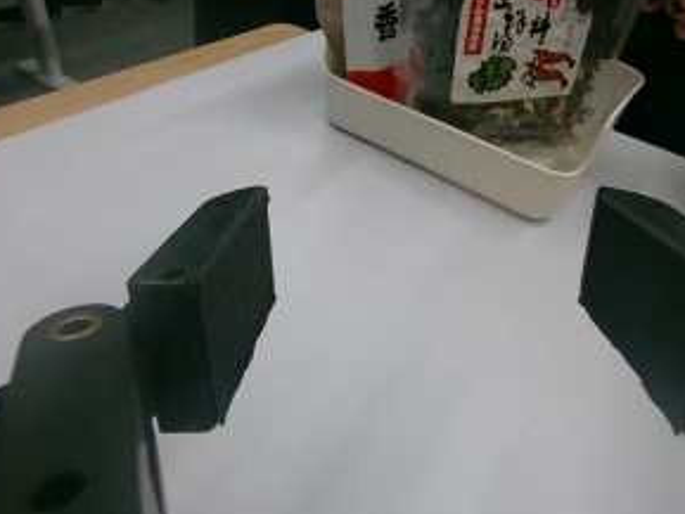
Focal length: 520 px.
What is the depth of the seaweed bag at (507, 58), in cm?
38.5
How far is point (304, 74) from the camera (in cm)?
51.9
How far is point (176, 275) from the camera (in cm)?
7.4
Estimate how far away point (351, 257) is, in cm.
32.8
